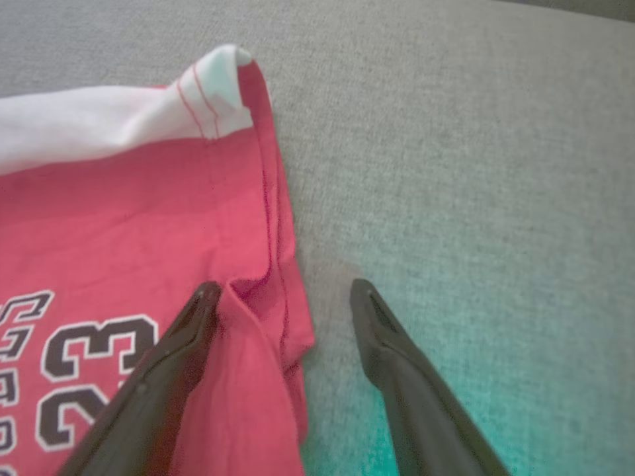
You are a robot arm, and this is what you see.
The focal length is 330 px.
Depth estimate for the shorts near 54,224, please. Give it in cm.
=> 9.9 centimetres
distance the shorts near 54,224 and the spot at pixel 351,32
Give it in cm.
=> 13.5 centimetres
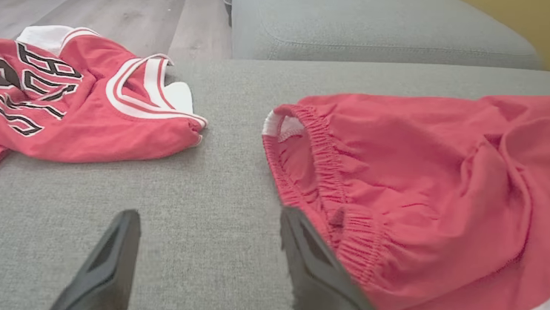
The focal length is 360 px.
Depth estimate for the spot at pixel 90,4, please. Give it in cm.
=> 209.4 centimetres
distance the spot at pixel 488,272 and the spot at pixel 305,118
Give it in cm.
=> 13.5 centimetres
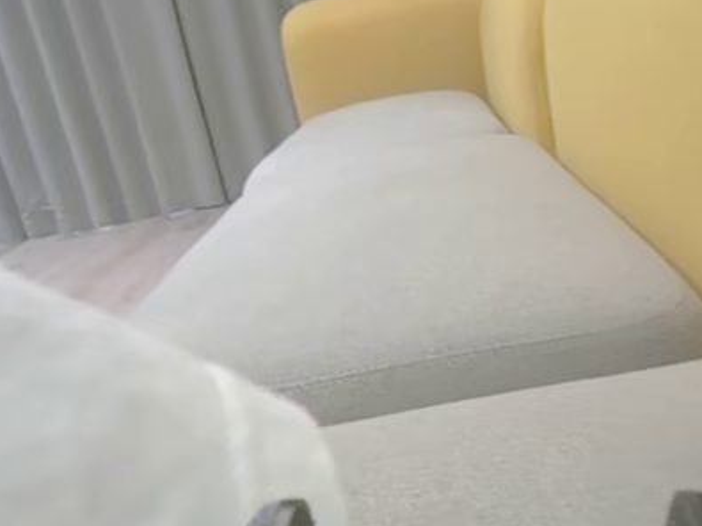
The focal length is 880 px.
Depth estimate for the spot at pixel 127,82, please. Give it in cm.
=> 394.5 centimetres
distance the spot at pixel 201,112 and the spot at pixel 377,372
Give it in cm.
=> 341.1 centimetres
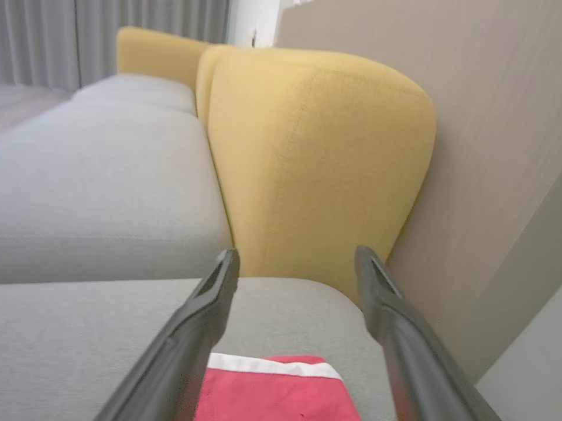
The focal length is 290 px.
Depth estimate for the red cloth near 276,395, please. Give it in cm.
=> 21.1 centimetres
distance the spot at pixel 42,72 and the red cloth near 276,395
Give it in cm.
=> 392.2 centimetres
